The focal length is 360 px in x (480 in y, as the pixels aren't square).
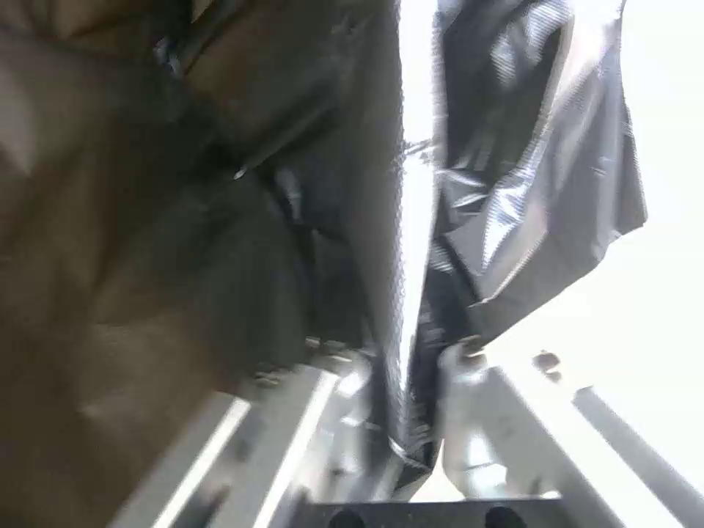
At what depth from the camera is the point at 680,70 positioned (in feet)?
0.68

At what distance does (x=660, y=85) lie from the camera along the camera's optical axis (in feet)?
0.69

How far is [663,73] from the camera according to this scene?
8.26 inches

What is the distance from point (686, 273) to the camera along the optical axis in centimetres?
23.1

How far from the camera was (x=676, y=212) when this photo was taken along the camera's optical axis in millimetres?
226

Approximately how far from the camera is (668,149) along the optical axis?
0.717ft

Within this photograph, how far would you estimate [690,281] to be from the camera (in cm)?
23.2

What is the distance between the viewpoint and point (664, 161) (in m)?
0.22

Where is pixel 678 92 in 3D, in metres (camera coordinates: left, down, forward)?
(-0.196, -0.078, 0.211)

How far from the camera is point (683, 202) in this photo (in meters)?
0.22
